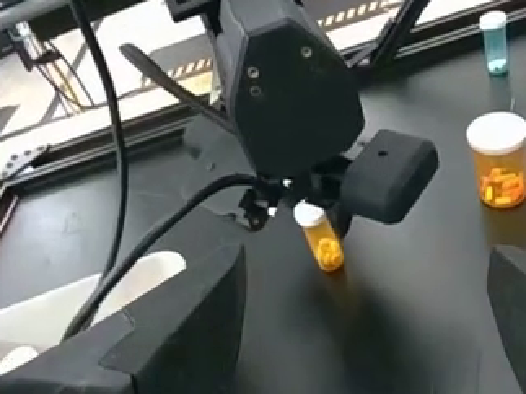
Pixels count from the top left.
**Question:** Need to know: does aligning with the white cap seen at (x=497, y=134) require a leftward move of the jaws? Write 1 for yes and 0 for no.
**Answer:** 0

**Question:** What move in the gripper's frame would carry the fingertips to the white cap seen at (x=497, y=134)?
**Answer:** 12.4 cm right, then 5.4 cm down, then 29.5 cm forward

